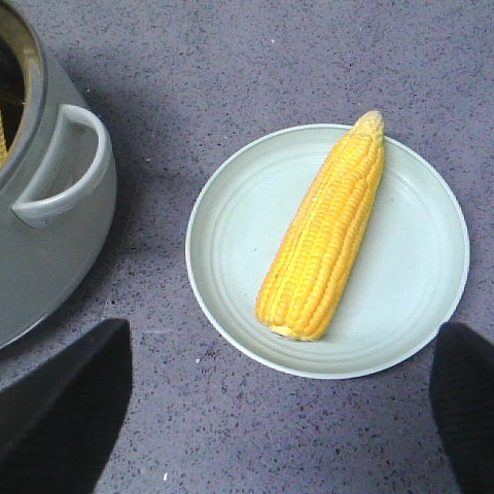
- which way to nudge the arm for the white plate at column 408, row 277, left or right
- Right.
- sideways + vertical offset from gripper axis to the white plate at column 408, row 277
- 8.8 cm right / 9.0 cm down.
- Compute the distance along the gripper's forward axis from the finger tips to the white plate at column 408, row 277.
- 22.4 cm.
